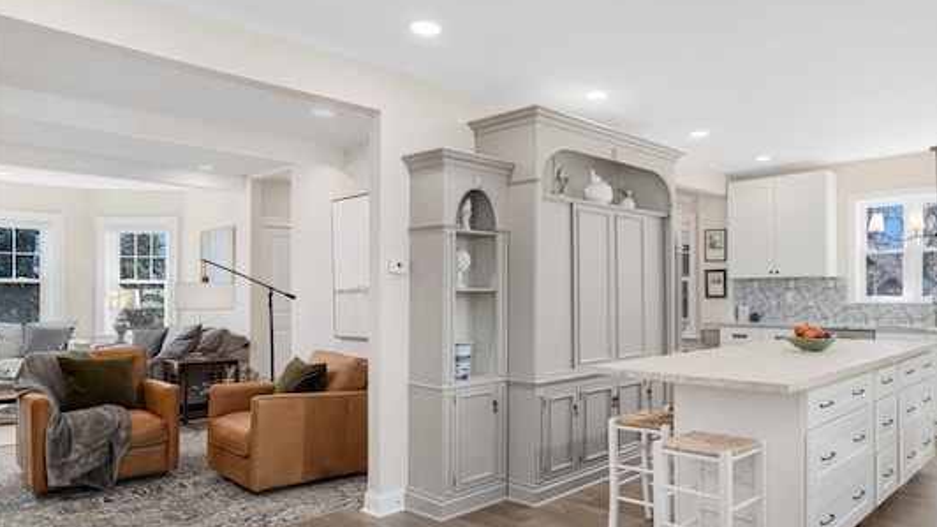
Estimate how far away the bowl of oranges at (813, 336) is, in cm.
381.4
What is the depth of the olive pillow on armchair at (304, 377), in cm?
454.9
